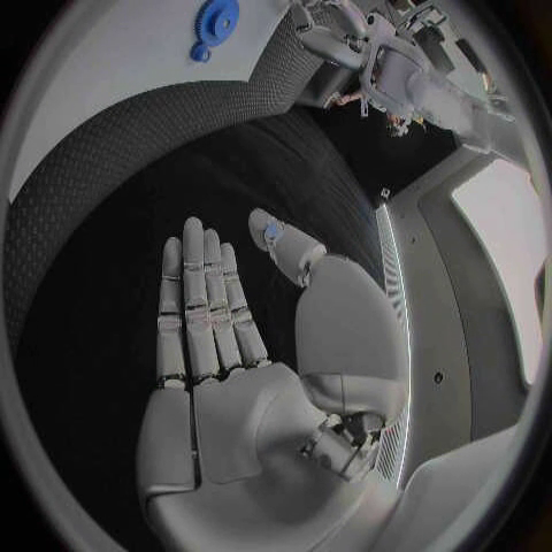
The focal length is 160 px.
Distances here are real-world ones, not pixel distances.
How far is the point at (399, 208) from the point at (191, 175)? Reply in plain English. distance from the point at (399, 208) to the point at (191, 175) is roughly 2.97 m
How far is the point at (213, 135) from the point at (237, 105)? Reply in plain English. distance from the point at (213, 135) to the point at (237, 105) is roughly 0.08 m
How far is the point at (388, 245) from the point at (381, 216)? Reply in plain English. distance from the point at (388, 245) to the point at (381, 216) is roughly 0.70 m
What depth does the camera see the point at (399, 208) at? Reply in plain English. The depth of the point at (399, 208) is 2.00 m.
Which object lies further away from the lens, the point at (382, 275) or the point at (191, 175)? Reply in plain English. Of the point at (382, 275) and the point at (191, 175), the one with the larger depth is the point at (382, 275).
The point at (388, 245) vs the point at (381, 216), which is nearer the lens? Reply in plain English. Between the point at (388, 245) and the point at (381, 216), the one more in the foreground is the point at (388, 245).
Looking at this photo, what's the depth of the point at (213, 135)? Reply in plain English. From the viewpoint of this photo, the point at (213, 135) is 0.27 m away.
